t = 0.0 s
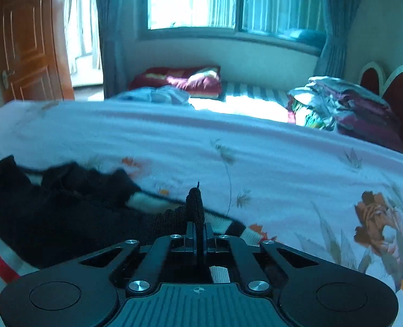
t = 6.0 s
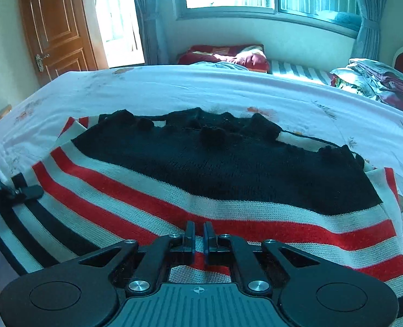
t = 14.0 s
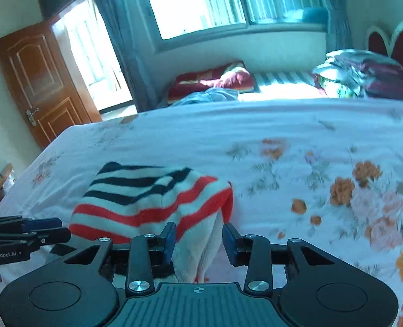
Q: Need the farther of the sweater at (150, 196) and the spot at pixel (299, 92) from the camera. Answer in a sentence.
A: I think the spot at pixel (299, 92).
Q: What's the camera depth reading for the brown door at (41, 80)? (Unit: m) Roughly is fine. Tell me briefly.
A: Estimated at 1.6 m.
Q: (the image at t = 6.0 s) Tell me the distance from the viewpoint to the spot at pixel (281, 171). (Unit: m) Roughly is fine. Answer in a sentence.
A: The camera is 0.2 m from the spot at pixel (281, 171).
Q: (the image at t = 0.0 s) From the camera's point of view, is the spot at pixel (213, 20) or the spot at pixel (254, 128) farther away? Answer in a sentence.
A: I'd go with the spot at pixel (213, 20).
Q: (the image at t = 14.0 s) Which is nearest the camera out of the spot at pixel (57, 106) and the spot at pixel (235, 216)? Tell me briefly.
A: Going with the spot at pixel (235, 216).
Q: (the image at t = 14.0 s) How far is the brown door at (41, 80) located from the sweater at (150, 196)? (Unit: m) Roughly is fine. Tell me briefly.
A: Just about 2.3 m.
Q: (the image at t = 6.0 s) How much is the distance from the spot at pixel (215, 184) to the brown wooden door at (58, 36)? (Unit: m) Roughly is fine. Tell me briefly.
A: approx 2.4 m
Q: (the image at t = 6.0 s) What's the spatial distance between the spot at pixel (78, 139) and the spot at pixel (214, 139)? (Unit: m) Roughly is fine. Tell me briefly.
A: Around 0.2 m.
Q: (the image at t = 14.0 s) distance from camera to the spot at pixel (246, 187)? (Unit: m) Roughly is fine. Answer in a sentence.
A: The spot at pixel (246, 187) sits about 0.3 m away.
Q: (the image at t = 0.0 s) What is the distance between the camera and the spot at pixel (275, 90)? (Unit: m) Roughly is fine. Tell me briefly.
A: Roughly 1.5 m from the viewpoint.
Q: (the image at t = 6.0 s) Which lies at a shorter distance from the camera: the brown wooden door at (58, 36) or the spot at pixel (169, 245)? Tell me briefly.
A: Closer: the spot at pixel (169, 245)
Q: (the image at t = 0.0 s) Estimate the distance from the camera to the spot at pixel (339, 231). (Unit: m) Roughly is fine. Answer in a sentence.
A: It's roughly 0.2 m from the lens.
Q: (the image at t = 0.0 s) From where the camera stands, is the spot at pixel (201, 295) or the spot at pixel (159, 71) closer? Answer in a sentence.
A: The nearer one is the spot at pixel (201, 295).
